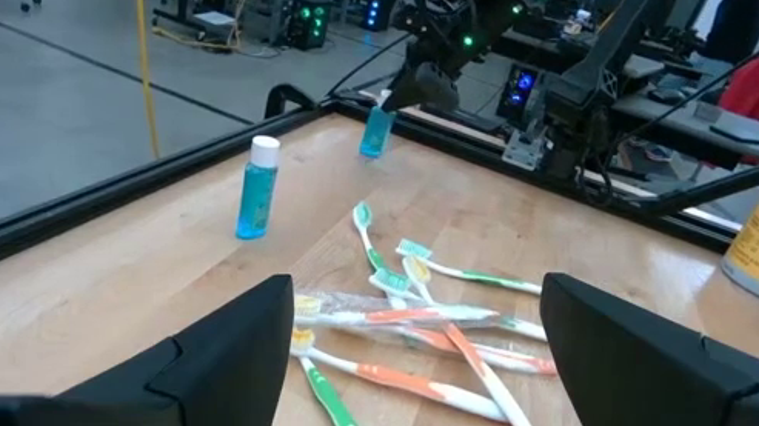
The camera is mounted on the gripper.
required TCP move to reach the toothbrush at 445,392 = 40mm to the right, then 174mm down, then 170mm forward
the small blue bottle at 264,160 side relative to gripper (left/right) = left
the small blue bottle at 264,160 depth along approach from fingertips = 305mm
